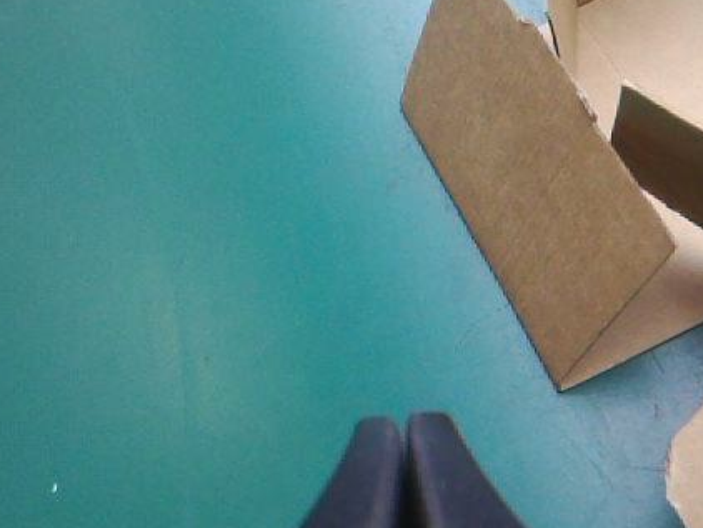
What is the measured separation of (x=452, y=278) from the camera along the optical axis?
0.385m

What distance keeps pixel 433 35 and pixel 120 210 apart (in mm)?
203

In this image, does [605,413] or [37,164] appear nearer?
[605,413]

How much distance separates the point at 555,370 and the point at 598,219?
8.0cm

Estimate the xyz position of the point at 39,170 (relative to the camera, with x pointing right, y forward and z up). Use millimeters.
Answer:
(-185, 503, 56)

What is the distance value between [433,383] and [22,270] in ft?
0.820

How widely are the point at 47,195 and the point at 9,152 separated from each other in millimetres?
50

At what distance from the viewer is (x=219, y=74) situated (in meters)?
0.491

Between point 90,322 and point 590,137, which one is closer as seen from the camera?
point 590,137

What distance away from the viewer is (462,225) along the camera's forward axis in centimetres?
39.5

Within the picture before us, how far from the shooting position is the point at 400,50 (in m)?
0.453

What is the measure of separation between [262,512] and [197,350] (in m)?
0.089

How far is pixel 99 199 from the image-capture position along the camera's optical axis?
47.8 centimetres

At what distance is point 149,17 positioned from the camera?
1.743ft

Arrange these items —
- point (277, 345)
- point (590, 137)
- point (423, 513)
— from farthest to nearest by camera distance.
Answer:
point (277, 345) > point (590, 137) > point (423, 513)

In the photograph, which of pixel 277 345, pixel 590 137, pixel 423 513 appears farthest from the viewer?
pixel 277 345

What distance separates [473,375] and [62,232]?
0.254 m

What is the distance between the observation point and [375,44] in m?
0.461

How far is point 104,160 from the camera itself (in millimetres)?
490

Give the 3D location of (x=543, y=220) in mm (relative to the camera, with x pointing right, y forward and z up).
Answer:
(78, 331, 18)

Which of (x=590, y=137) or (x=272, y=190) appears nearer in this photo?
(x=590, y=137)

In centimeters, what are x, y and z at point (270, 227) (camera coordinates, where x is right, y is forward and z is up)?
(-4.2, 43.2, 1.9)

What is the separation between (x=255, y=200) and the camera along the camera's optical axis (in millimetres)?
442
